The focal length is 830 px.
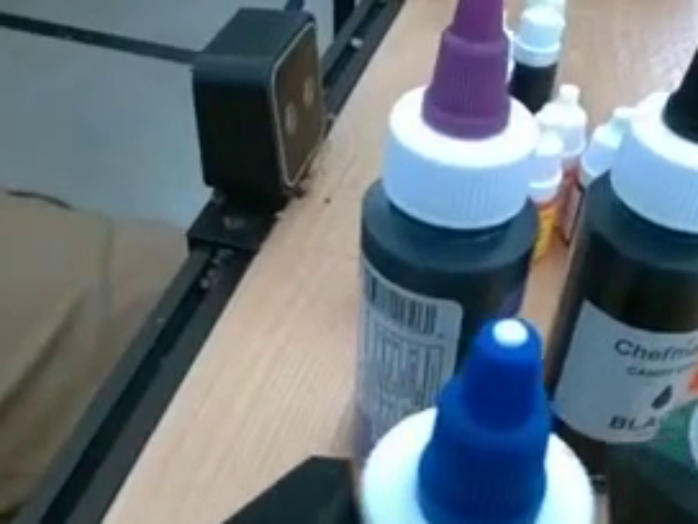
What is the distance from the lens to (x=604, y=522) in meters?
0.195

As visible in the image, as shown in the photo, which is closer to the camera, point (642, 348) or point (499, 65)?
point (499, 65)

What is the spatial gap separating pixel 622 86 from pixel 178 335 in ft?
0.740

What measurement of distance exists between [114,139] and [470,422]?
1841 millimetres

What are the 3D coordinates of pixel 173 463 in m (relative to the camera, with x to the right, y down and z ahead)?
(-0.044, 0.051, 0.209)

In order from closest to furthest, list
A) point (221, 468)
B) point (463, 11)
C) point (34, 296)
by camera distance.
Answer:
1. point (463, 11)
2. point (221, 468)
3. point (34, 296)

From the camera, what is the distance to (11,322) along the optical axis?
568mm

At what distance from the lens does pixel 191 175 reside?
68.39 inches

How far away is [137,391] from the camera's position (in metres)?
0.229

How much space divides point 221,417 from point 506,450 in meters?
0.149

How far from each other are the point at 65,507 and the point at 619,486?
14.8 cm

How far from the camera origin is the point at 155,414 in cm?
22.2

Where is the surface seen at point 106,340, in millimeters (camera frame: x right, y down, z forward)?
(-164, 54, 575)

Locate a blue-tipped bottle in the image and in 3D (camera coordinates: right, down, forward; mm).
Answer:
(476,445), at (13, 18, 82)

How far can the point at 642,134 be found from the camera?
5.94 inches

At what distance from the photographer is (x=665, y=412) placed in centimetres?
18.2

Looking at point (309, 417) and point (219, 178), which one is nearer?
point (309, 417)

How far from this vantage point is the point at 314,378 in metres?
0.231
